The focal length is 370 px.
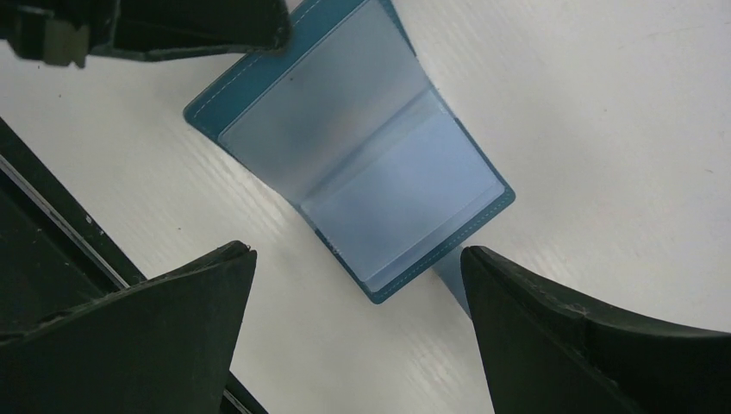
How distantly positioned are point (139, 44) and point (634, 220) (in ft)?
0.853

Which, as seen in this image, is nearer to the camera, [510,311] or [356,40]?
[510,311]

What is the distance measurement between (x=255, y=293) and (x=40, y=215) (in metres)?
0.135

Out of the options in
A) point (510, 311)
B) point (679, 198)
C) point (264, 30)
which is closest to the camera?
point (510, 311)

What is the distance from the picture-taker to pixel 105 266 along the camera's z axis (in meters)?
0.225

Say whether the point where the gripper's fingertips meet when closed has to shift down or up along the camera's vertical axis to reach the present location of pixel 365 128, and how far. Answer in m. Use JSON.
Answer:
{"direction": "up", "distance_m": 0.062}

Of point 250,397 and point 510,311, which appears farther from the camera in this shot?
point 250,397

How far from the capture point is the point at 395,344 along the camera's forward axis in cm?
23.4

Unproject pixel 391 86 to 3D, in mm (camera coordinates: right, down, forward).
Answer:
(16, -66, 208)

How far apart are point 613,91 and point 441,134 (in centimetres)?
10.0

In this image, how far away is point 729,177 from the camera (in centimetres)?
21.6

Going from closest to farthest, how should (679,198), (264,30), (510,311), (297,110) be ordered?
(510,311), (264,30), (297,110), (679,198)

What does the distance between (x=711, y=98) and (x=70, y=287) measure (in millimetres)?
391

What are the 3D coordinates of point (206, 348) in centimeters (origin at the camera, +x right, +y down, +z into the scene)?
(-4.4, 4.0, 10.4)

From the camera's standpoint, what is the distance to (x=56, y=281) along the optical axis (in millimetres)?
222

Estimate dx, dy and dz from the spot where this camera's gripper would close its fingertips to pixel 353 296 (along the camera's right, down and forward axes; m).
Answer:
(-0.003, 0.038, 0.079)

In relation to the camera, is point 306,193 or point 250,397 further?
point 250,397

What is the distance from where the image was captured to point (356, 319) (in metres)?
0.231

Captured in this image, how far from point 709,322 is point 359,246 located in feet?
0.737

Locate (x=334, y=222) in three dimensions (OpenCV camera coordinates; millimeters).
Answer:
(-16, 10, 219)

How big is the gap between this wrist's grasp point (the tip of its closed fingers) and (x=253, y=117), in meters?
0.089

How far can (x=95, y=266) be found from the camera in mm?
224

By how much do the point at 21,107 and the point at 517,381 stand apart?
0.280 meters

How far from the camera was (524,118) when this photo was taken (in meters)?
0.212

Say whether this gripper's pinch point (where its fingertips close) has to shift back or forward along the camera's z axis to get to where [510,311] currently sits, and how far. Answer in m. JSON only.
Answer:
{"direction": "back", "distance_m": 0.049}

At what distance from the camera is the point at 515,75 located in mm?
208

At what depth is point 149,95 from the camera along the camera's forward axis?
0.209m
